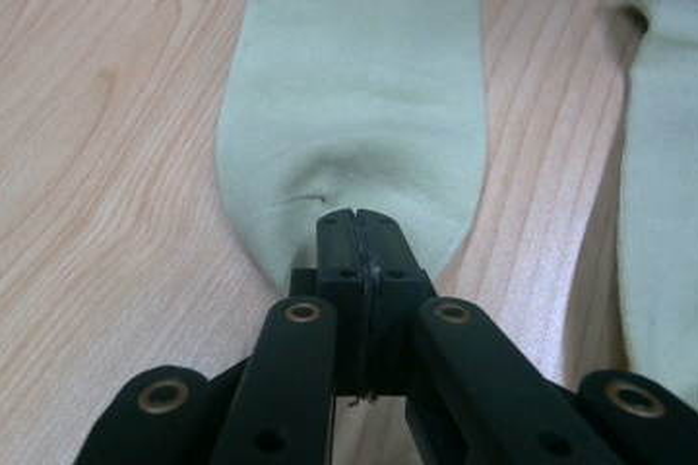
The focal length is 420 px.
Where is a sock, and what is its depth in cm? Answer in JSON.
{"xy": [351, 126], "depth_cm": 11.4}
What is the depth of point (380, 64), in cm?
12.7
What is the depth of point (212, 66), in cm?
14.9
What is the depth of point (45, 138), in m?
0.143
